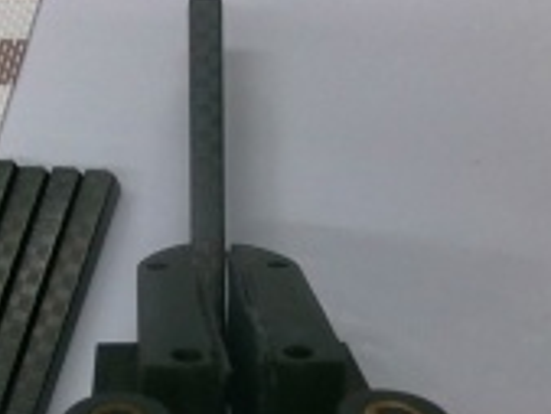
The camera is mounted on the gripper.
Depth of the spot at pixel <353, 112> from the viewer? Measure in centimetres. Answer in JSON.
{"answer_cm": 13.5}
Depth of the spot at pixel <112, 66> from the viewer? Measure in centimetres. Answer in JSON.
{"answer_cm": 14.2}
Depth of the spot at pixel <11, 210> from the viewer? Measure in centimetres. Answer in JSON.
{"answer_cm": 12.4}
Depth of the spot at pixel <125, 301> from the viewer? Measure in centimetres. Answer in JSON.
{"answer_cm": 12.1}
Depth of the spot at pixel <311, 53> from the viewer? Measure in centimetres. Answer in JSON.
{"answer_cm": 14.1}
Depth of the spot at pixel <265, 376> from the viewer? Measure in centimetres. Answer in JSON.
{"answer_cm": 7.4}
